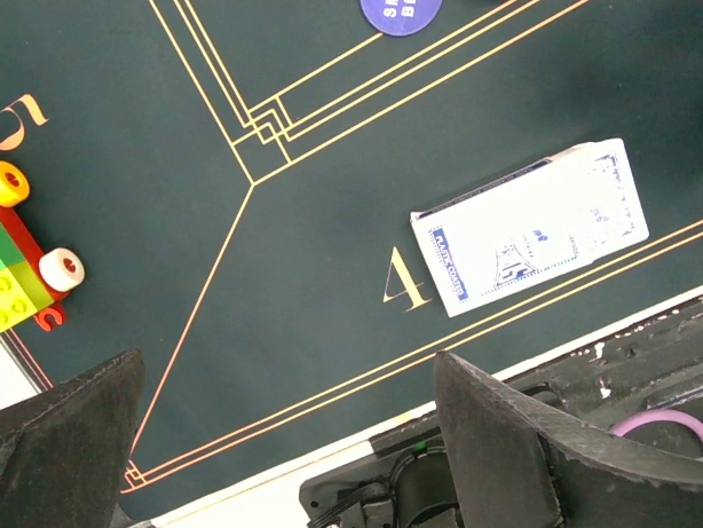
[INFO] end effector lateral offset to the purple disc at 399,23: Right by 5.7 centimetres.
[INFO] the purple disc at 399,23 approach depth from the jaw tips: 21.5 centimetres.
